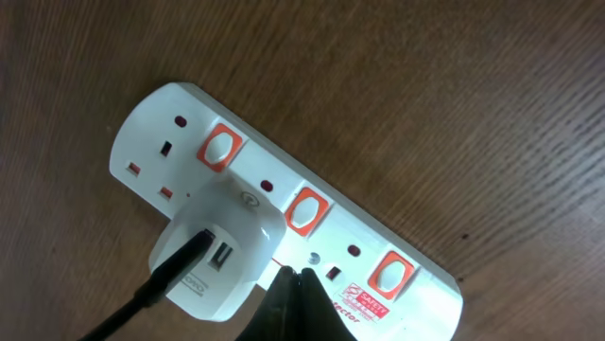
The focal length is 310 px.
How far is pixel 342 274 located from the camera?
0.521 feet

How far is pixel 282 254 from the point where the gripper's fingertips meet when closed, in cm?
6.7

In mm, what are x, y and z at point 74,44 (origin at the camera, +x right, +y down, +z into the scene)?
(-138, -76, 186)

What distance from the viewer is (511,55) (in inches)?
5.59

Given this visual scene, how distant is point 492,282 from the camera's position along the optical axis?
17.0 centimetres

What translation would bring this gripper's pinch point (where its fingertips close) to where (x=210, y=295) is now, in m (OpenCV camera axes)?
(-0.040, 0.021, 0.042)

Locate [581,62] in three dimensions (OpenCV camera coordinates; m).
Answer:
(0.127, -0.048, 0.137)

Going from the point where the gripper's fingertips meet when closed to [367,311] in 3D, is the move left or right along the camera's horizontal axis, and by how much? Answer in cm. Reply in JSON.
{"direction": "right", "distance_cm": 3.6}

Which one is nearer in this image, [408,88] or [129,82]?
[408,88]

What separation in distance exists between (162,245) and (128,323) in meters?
0.15

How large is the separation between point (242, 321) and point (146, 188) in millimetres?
113

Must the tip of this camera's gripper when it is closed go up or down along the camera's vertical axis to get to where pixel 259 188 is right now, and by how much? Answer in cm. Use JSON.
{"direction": "up", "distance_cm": 2.5}

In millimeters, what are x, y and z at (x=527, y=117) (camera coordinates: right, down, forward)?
(110, -25, 147)

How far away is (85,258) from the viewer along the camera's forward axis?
227 millimetres

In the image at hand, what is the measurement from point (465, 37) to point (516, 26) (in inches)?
0.84

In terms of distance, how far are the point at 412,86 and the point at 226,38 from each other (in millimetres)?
103

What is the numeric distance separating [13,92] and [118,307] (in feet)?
0.55

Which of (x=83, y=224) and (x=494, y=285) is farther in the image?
(x=83, y=224)

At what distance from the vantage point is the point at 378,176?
0.556ft

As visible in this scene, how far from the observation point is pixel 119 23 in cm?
17.6

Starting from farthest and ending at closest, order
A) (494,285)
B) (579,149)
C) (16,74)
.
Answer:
(16,74)
(494,285)
(579,149)

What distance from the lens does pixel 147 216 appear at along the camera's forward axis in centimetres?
20.6

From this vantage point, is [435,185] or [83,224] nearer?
[435,185]

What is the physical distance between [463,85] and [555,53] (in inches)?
1.55

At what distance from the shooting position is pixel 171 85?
0.508ft

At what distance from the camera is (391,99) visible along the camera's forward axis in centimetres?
15.8

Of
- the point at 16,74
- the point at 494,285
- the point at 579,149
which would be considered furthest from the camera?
the point at 16,74
